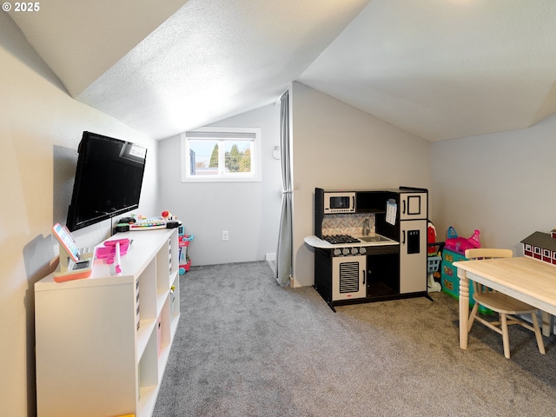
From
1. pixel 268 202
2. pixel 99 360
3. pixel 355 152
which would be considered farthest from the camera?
pixel 268 202

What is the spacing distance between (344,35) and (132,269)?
220cm

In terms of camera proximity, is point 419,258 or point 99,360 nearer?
point 99,360

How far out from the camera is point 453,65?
2.09 m

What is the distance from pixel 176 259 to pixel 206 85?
1541 millimetres

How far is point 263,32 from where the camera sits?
167 centimetres

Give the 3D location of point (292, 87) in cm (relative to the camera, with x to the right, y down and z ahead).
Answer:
(17, -142, 334)

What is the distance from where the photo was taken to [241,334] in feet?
8.09

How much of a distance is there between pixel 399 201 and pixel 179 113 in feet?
8.00

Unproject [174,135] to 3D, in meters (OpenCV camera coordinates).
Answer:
(-1.51, -1.06, 4.15)

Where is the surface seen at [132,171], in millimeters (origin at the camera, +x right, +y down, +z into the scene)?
(-1050, -266, 2059)

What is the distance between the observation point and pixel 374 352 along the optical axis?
2.20m

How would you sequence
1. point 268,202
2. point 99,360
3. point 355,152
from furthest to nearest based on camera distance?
point 268,202, point 355,152, point 99,360

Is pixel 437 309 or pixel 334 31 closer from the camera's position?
pixel 334 31

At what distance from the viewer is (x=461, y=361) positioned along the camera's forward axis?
2.06 meters

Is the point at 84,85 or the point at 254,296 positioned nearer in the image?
the point at 84,85

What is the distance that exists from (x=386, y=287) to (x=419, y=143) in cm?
190

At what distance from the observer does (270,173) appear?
4441 millimetres

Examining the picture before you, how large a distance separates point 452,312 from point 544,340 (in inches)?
26.5

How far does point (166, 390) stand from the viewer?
1.81 m

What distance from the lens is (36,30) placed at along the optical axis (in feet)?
3.62

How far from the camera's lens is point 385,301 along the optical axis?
10.2 feet

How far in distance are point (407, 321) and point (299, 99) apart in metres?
2.63
